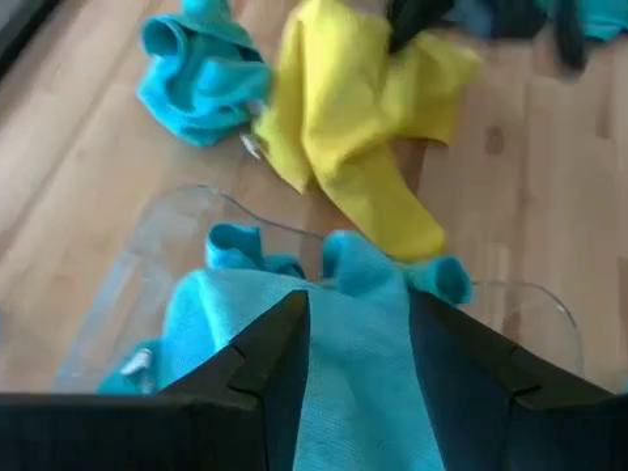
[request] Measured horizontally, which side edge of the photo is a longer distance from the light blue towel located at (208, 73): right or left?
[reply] right
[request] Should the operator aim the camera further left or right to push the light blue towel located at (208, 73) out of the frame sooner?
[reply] right
